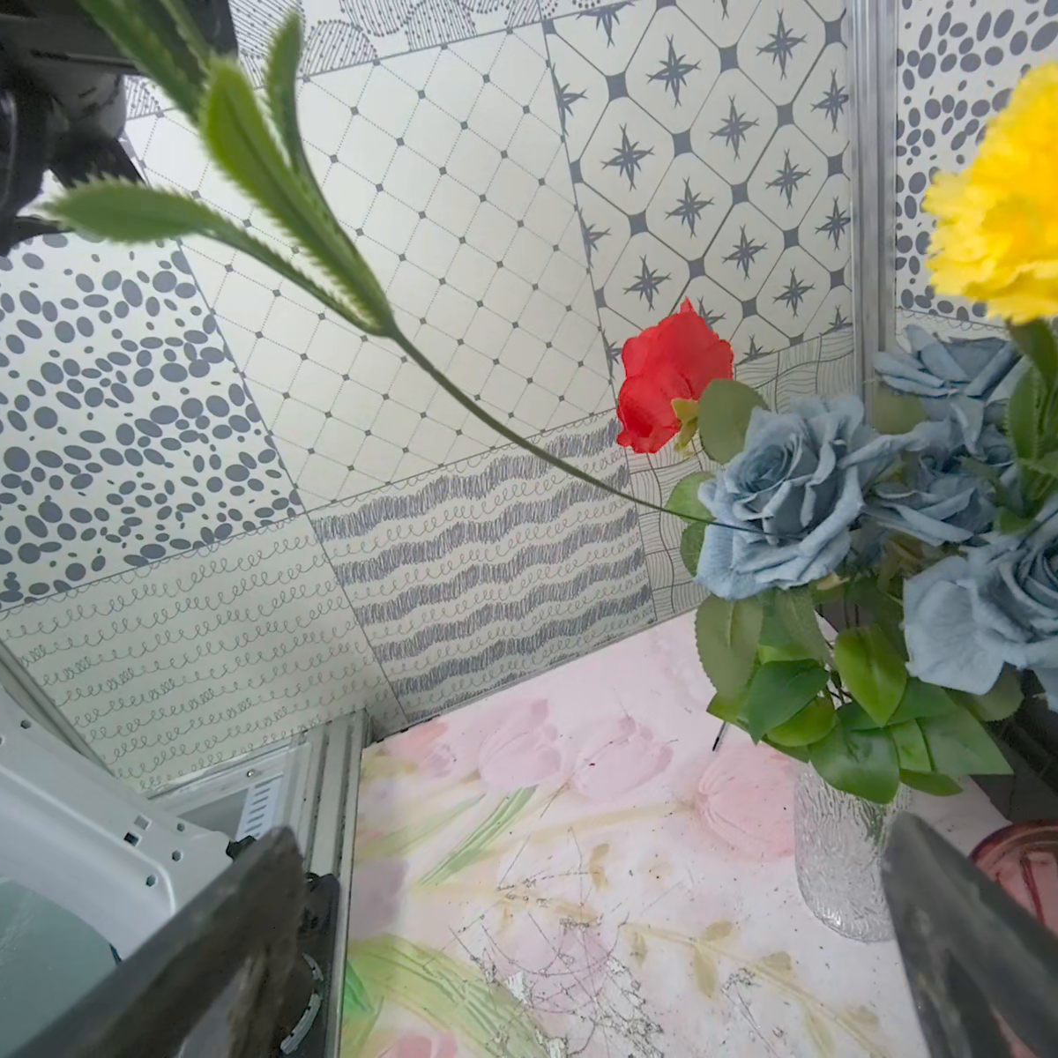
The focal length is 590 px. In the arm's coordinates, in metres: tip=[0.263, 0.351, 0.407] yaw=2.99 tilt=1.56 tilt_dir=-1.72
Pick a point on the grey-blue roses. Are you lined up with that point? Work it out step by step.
Grey-blue roses: at (788, 495)
Where the gripper would land if it went straight down: below the image
Error right in the image ≈ 0.082 m
Error up in the image ≈ 0.176 m
Image right, in the arm's axes = (cos(yaw), sin(yaw)) = (cos(2.99), sin(2.99)) = (-0.989, 0.151)
Image up, in the arm's axes = (-sin(yaw), cos(yaw)) = (-0.151, -0.989)
Move = error right × image right + error up × image up = 0.082 × (-0.989, 0.151) + 0.176 × (-0.151, -0.989) = (-0.108, -0.162) m
New position = tip + move = (0.263, 0.351) + (-0.108, -0.162) = (0.155, 0.189) m
Length of the move = √((-0.108)² + (-0.162)²) = 0.195 m
Lined up (within 0.02 m)? 0.195 ≥ 0.02, so no
